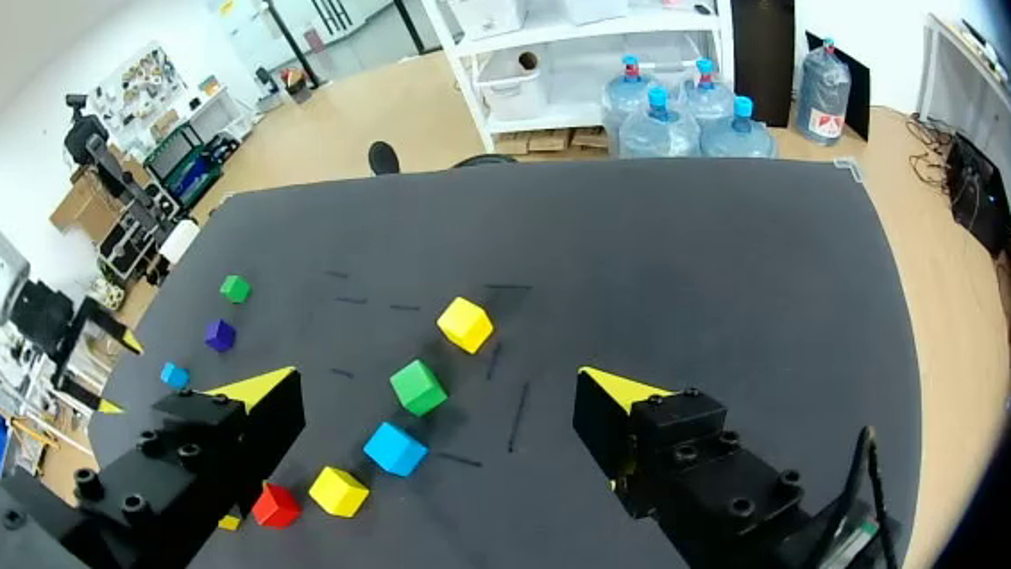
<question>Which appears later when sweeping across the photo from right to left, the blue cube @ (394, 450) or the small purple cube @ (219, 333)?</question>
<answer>the small purple cube</answer>
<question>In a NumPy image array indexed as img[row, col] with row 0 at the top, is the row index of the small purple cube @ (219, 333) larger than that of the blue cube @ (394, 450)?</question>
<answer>no</answer>
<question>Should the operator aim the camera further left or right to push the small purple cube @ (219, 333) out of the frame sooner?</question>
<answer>right</answer>
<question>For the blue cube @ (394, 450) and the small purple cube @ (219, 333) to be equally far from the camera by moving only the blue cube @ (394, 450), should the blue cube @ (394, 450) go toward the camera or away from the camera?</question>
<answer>away from the camera</answer>
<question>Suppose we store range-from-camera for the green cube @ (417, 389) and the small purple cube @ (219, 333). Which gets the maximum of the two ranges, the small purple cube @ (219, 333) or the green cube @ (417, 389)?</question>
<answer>the small purple cube</answer>
